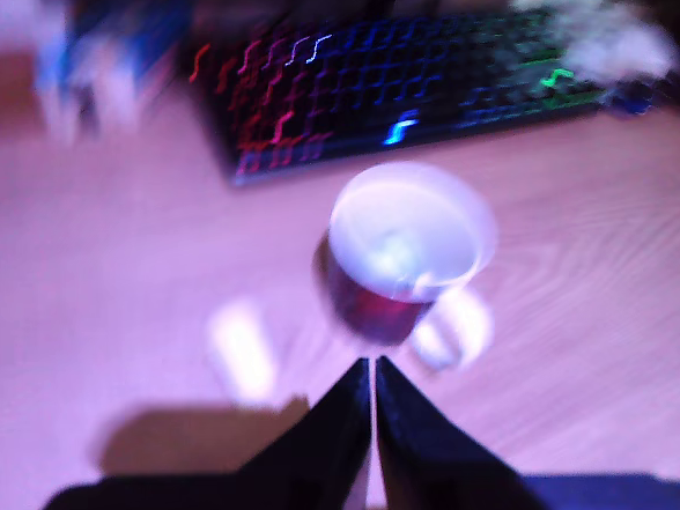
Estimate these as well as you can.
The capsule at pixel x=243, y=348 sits 0.28 m from the camera.
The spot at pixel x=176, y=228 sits 0.32 m from the camera.
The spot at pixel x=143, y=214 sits 0.32 m from the camera.
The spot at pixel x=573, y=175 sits 0.41 m from the camera.
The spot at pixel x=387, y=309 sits 0.27 m from the camera.
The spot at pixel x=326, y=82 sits 0.37 m from the camera.
